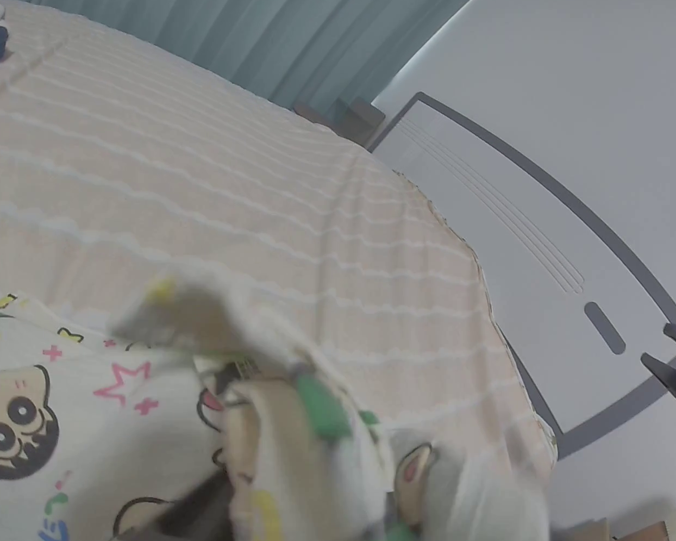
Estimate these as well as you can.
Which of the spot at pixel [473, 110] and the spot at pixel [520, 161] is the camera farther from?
The spot at pixel [473, 110]
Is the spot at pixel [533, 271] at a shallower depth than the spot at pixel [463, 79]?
Yes
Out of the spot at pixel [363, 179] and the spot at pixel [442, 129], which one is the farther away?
The spot at pixel [442, 129]
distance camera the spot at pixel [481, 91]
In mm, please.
~1008mm
